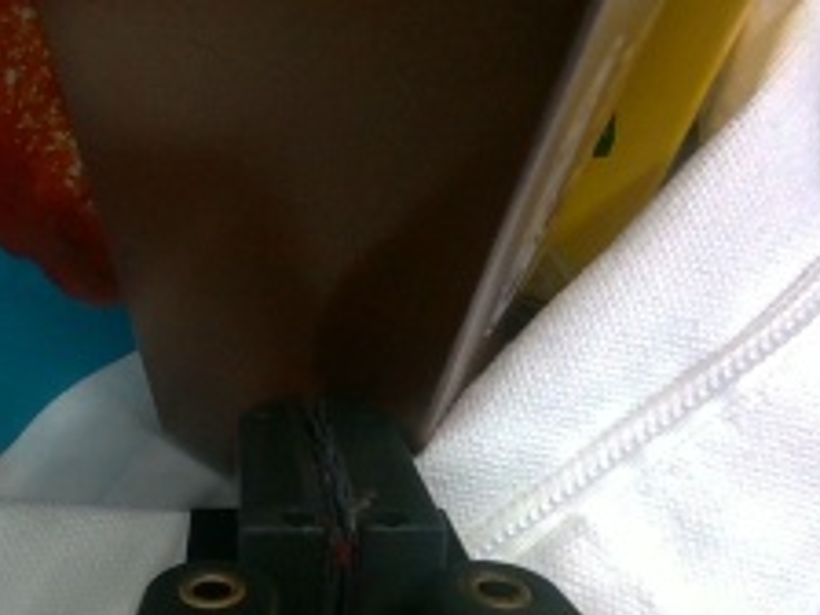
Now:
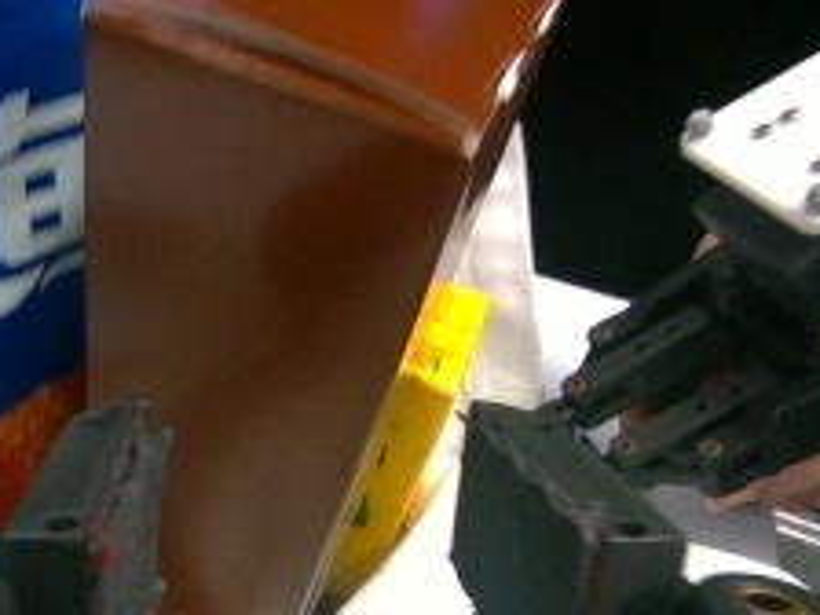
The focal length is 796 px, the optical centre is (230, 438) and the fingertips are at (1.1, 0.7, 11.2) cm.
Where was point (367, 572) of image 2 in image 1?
[601, 243]
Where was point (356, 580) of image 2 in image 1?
[577, 261]
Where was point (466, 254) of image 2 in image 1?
out of view
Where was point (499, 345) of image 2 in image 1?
out of view
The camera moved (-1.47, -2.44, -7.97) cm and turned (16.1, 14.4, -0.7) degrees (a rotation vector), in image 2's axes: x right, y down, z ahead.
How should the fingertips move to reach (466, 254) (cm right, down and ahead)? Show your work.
In image 1: out of view, so can't triangulate
Depth by eye ≈ 28.4 cm
Right of the camera = (x - centre x) · depth / focal length = (466 - 230) · 28.4 / 796 = 8.4 cm
Down from the camera = (y - centre y) · depth / focal length = (254 - 438) · 28.4 / 796 = -6.6 cm
Offset = (right, down, depth) - fingertips = (8.4, -6.6, 28.4) - (1.1, 0.7, 11.2) = (7.3, -7.3, 17.2) cm
Would the fingertips close on that exact spot? no
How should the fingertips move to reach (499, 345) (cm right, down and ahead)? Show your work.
In image 1: out of view, so can't triangulate
Depth by eye ≈ 28.2 cm
Right of the camera = (x - centre x) · depth / focal length = (499 - 230) · 28.2 / 796 = 9.5 cm
Down from the camera = (y - centre y) · depth / focal length = (345 - 438) · 28.2 / 796 = -3.3 cm
Offset = (right, down, depth) - fingertips = (9.5, -3.3, 28.2) - (1.1, 0.7, 11.2) = (8.4, -4.0, 17.0) cm
Would the fingertips close on that exact spot? no
